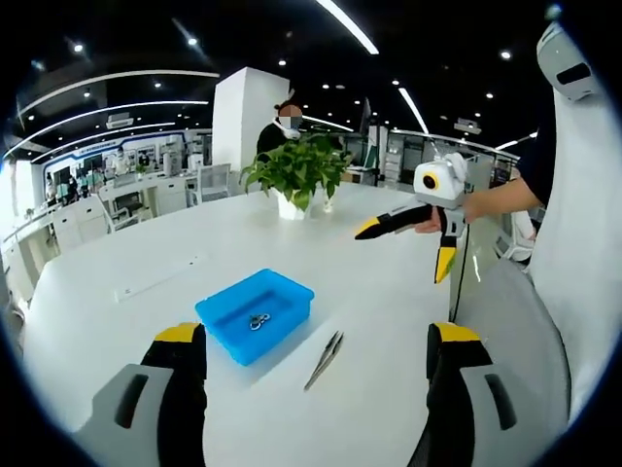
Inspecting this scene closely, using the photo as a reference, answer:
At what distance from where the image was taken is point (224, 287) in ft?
1.328

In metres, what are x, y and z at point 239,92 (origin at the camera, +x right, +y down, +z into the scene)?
(-1.197, -2.259, 2.528)

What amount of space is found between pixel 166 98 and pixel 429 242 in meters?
5.553

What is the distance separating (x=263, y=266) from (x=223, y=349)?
0.848ft

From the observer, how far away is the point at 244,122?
8.856 ft

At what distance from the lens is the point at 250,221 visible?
80.2 cm

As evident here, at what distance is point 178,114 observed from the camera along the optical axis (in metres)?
4.210

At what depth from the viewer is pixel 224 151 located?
9.967ft

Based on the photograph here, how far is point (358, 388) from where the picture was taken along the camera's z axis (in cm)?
21.3

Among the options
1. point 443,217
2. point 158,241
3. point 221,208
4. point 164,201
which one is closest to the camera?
point 443,217

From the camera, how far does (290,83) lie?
10.801 ft

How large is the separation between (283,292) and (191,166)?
3509 mm

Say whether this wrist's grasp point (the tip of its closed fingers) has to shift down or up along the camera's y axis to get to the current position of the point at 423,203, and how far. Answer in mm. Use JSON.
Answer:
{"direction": "up", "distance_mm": 110}

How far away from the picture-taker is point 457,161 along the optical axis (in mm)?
235

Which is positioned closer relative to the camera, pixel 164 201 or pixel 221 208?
pixel 221 208

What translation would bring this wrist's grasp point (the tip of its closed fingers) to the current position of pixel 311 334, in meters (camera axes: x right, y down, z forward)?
(-0.009, 0.103, 0.193)

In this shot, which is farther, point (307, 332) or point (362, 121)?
point (362, 121)

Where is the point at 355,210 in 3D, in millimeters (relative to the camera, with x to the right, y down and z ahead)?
(200, -122, 1002)

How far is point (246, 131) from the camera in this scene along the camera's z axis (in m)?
2.782

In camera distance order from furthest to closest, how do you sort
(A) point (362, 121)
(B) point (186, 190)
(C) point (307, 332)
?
(B) point (186, 190) > (A) point (362, 121) > (C) point (307, 332)

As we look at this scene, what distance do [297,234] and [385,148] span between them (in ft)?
18.896

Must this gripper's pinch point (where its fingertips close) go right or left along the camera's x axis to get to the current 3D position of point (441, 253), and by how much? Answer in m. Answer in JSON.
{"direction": "right", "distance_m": 0.163}

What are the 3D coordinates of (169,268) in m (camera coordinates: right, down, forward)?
(-0.386, 0.087, 0.442)

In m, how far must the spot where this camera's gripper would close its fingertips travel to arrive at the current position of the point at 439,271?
0.185

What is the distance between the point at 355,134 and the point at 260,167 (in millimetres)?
5402

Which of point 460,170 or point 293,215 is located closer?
point 460,170

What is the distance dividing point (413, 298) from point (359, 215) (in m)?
0.579
